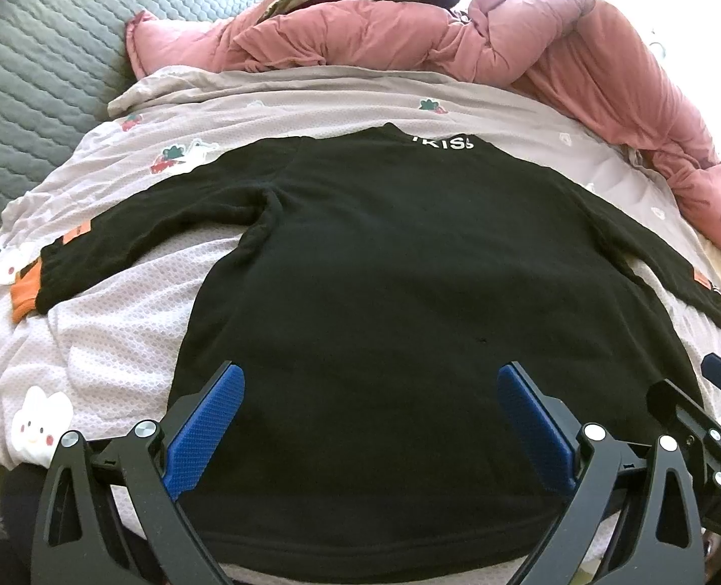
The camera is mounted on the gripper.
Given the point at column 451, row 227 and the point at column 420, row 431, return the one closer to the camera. the point at column 420, row 431
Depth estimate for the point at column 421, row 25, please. 441 mm
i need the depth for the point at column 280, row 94 466 mm
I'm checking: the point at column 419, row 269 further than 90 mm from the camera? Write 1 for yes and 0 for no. 1
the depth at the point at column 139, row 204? 261 mm
